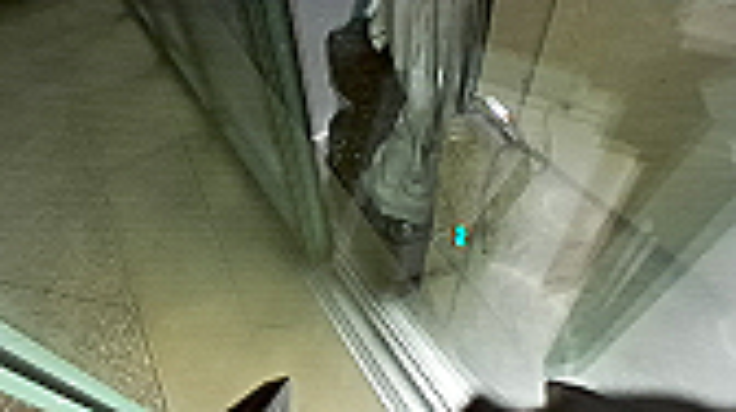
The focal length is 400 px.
Input: Is the spot at pixel 308,291 or is the spot at pixel 247,216 the farther one from the camera?
[1] the spot at pixel 247,216 [2] the spot at pixel 308,291
Output: [1] the spot at pixel 247,216
Input: What's the distance from my viewpoint to the spot at pixel 269,221?
[1] 1.50m [2] 0.71m
Output: [1] 1.50m
Input: How distant is the spot at pixel 352,278 from the spot at pixel 269,221?
[1] 0.42m [2] 0.19m [3] 0.92m
Output: [1] 0.42m
Input: Along the viewing direction, how far away is the spot at pixel 159,383?
[1] 1.89m [2] 1.19m
Output: [2] 1.19m
Input: depth from camera for the spot at pixel 352,278
[1] 1.29m [2] 0.83m
Output: [1] 1.29m
Input: quick q: the spot at pixel 173,260 under 2m from the cam?
[1] Yes [2] No
Output: [1] Yes
Input: Does the spot at pixel 94,221 fall at a range of less than 0.9m from the camera?
[1] No [2] Yes
Output: [1] No
Input: Any idea how far the spot at pixel 159,383 is from the spot at pixel 94,221?
[1] 0.79m [2] 0.45m [3] 1.41m
Output: [1] 0.79m
